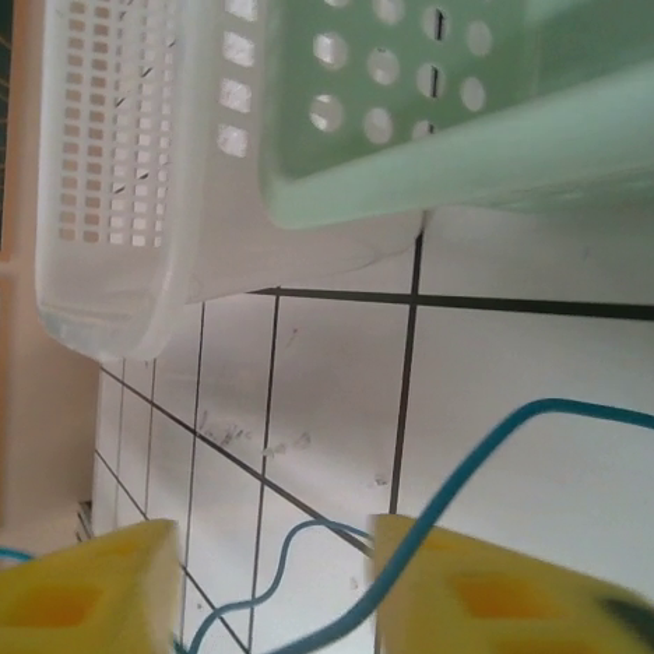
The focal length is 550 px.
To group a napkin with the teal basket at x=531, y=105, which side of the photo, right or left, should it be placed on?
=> right
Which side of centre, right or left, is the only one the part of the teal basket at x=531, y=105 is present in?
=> right
